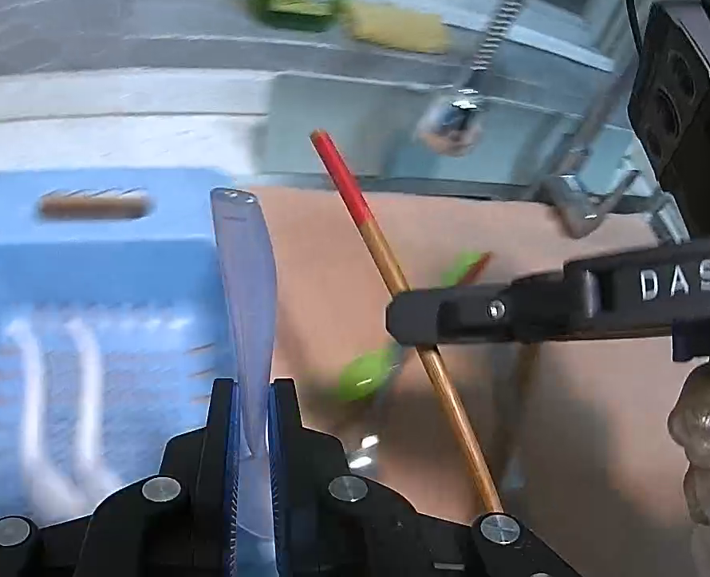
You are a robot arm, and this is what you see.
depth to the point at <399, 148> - 467 millimetres
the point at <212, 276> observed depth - 294 millimetres
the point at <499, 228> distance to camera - 445 millimetres
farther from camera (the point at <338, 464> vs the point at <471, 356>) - the point at <471, 356>
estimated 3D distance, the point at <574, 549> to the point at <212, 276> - 316 millimetres
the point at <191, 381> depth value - 299 millimetres
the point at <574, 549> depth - 289 millimetres
